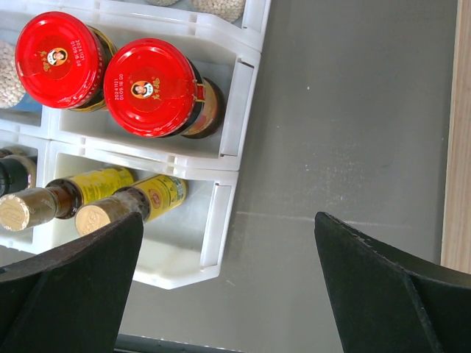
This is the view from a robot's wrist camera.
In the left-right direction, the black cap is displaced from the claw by 20.0 centimetres left.
